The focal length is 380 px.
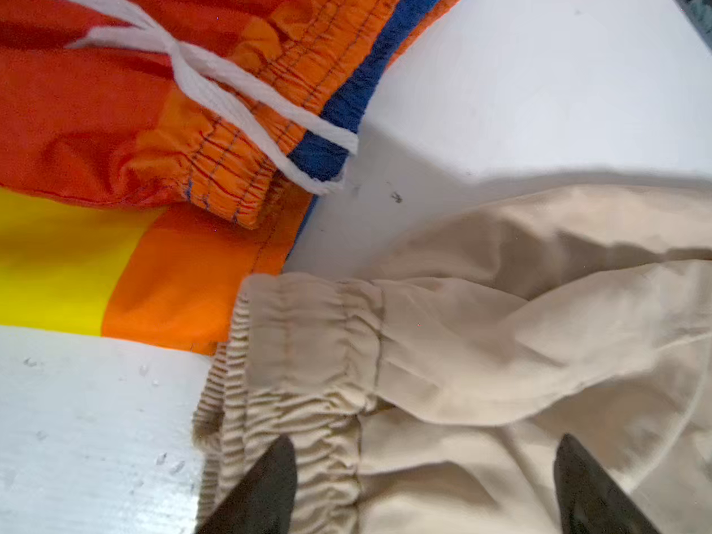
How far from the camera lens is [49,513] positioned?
0.592 ft

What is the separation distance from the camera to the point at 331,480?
152mm

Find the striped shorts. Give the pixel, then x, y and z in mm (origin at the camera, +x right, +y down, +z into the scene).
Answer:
[59, 109], at (-80, -42, 119)

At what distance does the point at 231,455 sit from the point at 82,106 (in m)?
0.109

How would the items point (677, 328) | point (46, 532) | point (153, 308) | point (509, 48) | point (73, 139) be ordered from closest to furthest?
1. point (73, 139)
2. point (153, 308)
3. point (46, 532)
4. point (509, 48)
5. point (677, 328)

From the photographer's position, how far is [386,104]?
0.658 ft

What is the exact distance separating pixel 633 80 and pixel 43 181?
13.75 inches

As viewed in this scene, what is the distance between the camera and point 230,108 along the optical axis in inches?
5.13

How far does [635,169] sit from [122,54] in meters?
0.323

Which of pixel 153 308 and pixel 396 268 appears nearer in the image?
pixel 153 308

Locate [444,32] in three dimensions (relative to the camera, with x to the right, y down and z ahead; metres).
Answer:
(0.052, -0.127, 0.206)

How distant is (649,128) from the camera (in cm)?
26.4

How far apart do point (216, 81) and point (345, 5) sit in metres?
0.061

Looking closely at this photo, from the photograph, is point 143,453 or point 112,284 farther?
point 143,453

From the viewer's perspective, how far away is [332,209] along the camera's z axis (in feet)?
0.652

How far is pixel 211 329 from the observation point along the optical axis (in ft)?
0.504

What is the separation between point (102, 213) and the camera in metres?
0.156

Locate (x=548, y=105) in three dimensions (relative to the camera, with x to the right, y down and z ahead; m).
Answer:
(0.130, -0.102, 0.232)
